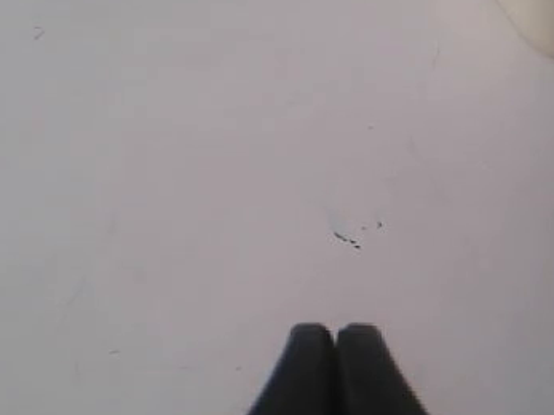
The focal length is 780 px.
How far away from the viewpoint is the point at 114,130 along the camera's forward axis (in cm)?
40.3

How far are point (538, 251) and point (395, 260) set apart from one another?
5.9 cm

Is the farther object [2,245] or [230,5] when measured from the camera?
[230,5]

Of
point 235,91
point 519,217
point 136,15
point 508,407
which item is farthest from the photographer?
point 136,15

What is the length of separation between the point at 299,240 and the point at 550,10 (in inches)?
7.26

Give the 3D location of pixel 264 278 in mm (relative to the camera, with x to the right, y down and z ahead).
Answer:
(-5, 28, 318)

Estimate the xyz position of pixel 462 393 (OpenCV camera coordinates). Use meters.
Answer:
(0.064, 0.064, 0.270)

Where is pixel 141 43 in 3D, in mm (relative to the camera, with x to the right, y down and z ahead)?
(-80, -97, 468)

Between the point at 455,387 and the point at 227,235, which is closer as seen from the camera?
the point at 455,387

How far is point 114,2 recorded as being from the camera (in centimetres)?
51.2

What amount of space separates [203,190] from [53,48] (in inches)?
6.70

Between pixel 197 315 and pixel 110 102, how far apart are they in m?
0.162

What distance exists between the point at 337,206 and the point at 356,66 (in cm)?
11.8

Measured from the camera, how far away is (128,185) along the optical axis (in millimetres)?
369

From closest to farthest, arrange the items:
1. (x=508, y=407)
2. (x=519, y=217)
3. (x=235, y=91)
(x=508, y=407)
(x=519, y=217)
(x=235, y=91)

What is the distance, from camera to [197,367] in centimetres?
28.8

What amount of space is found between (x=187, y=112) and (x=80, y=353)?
154 millimetres

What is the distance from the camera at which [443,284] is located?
30.7 cm

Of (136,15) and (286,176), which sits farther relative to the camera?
(136,15)

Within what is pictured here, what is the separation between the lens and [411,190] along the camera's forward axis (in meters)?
0.350

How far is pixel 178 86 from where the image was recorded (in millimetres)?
429

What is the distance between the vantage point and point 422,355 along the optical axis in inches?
11.13

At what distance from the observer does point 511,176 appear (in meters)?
0.352
